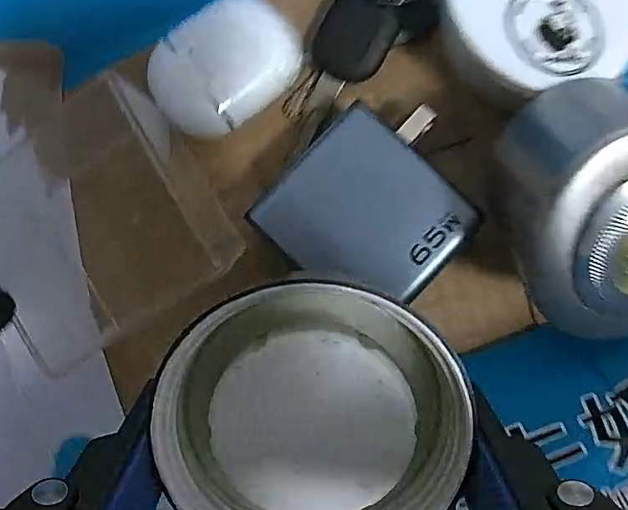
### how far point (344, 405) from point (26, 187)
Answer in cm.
16.1 cm

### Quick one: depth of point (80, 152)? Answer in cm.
19.3 cm

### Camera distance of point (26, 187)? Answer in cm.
18.6 cm

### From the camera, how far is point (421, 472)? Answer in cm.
9.4 cm

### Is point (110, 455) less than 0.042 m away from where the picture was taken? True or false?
false

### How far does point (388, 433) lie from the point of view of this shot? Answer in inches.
3.9 in

